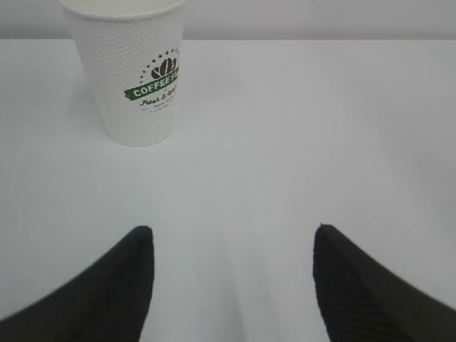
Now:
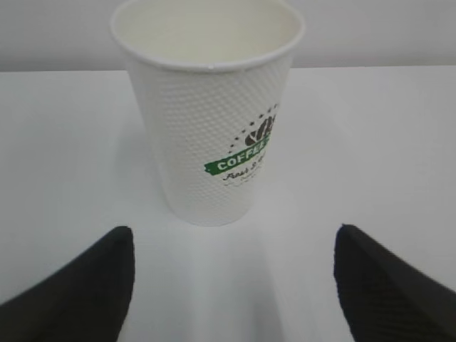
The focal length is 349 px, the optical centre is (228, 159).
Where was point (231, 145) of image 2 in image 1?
[141, 76]
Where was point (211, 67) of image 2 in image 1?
[115, 17]
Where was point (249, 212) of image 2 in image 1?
[167, 138]
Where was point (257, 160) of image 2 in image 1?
[166, 93]
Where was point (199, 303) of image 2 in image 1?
[124, 190]
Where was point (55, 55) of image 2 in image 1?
[16, 23]
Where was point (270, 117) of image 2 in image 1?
[169, 59]
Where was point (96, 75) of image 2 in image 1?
[51, 40]
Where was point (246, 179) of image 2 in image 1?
[160, 107]
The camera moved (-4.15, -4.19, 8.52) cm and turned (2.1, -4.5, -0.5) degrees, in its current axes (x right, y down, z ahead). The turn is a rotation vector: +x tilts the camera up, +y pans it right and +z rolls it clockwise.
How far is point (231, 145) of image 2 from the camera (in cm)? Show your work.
Match in image 1: (141, 76)
Lens distortion: small
With the camera's turn undone = (141, 76) rotated by (-2.1, 4.5, 0.5) degrees = (171, 90)
Parallax in x = 171 − 231 = -60 px
Pixels from centre = 171 − 228 = -57 px
Depth = (focal length × move right − pixels from centre × move ahead) ÷ parallax = (349 × (-4.15) − (-57) × 8.52) ÷ (-60) = (-1448.35 − (-485.64)) ÷ (-60) = -962.71 ÷ (-60) = 16.0 cm
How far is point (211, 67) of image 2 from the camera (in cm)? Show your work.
Match in image 1: (115, 17)
Lens distortion: small
With the camera's turn undone = (115, 17) rotated by (-2.1, 4.5, 0.5) degrees = (147, 34)
Parallax in x = 147 − 211 = -64 px
Pixels from centre = 147 − 228 = -81 px
Depth = (focal length × move right − pixels from centre × move ahead) ÷ parallax = (349 × (-4.15) − (-81) × 8.52) ÷ (-64) = (-1448.35 − (-690.12)) ÷ (-64) = -758.23 ÷ (-64) = 11.8 cm
